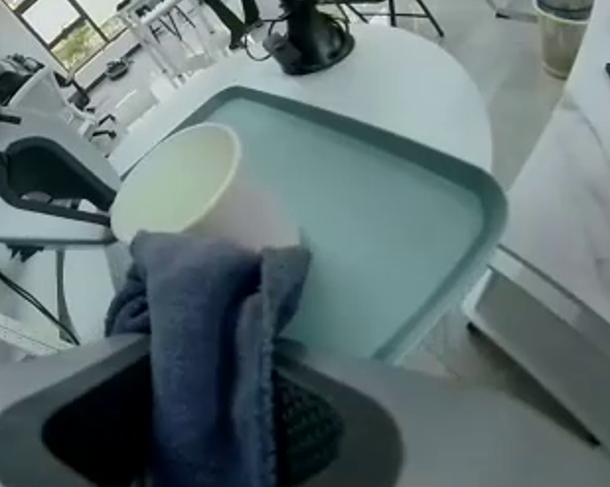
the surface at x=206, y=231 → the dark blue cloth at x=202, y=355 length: 62 millimeters
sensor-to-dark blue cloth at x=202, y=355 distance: 85 millimeters
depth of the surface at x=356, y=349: 165 millimeters
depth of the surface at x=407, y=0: 1456 millimeters
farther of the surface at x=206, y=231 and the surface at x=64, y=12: the surface at x=64, y=12
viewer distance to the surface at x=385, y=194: 209 millimeters
